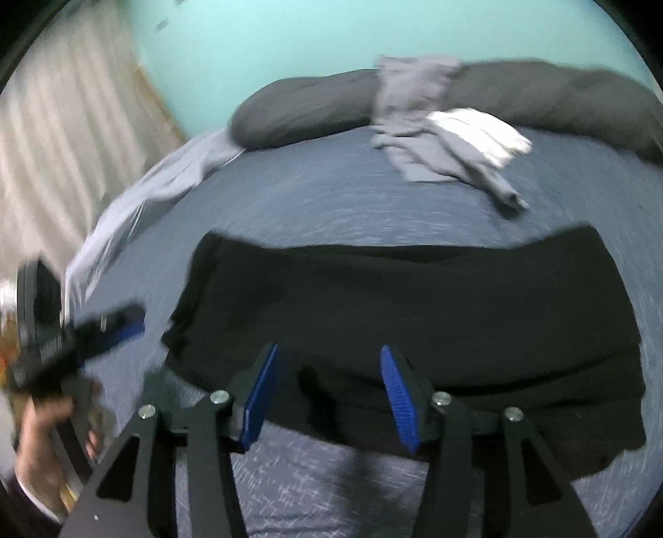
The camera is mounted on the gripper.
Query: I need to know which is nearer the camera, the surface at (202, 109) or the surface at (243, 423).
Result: surface at (243, 423)
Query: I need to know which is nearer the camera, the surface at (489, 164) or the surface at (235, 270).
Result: surface at (235, 270)
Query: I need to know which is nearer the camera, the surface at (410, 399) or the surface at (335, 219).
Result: surface at (410, 399)
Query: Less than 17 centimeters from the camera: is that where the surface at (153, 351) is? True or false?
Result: false
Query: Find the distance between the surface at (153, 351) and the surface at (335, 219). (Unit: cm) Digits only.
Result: 33.3
